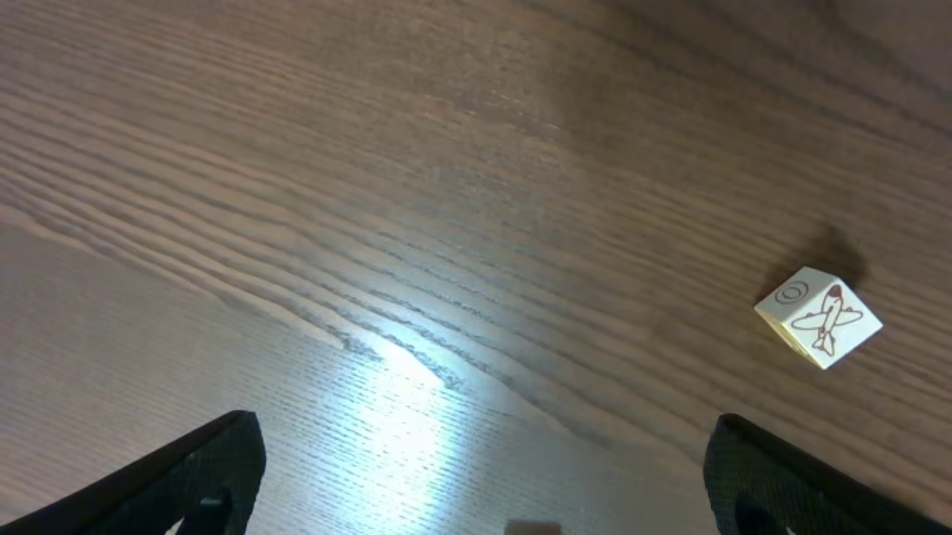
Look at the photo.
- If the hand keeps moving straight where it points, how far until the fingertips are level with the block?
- 10.7 cm
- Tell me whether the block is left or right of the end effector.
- right
